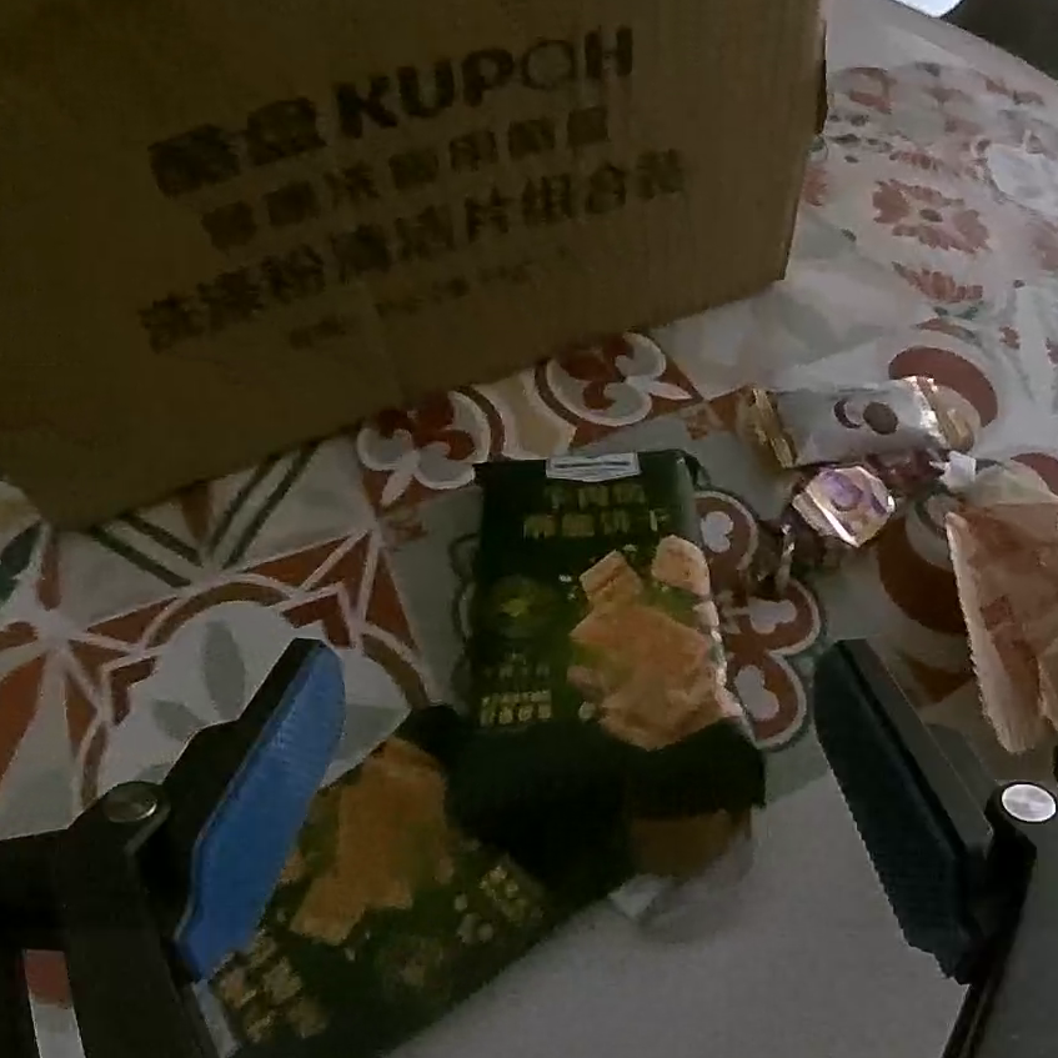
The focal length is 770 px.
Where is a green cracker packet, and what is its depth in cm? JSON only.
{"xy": [611, 758], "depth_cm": 11.9}
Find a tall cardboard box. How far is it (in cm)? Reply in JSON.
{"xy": [271, 133], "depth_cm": 13.0}
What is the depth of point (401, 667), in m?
0.155
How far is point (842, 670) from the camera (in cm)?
10.2
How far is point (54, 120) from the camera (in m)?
0.106
